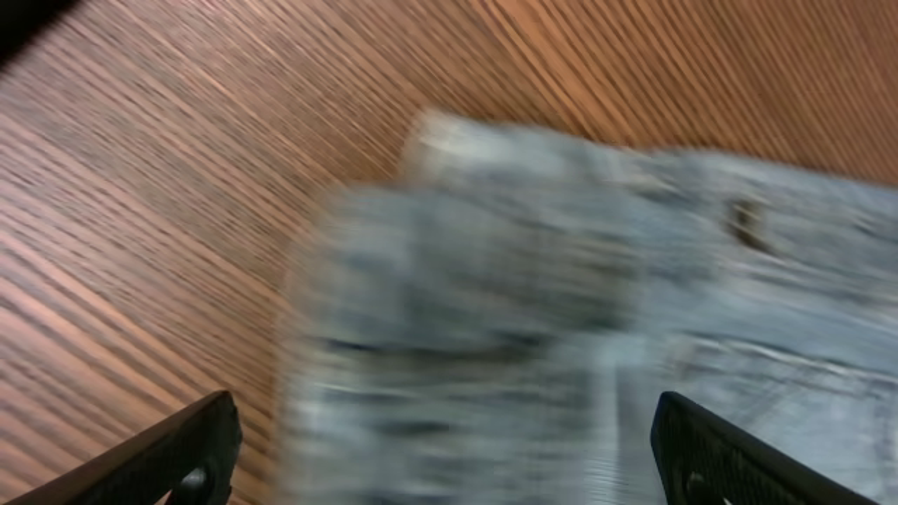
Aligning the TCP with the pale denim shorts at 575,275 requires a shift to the right.
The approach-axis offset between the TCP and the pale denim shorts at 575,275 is 0.054 metres.
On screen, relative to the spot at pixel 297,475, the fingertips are higher.
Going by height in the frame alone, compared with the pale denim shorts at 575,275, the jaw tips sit lower.
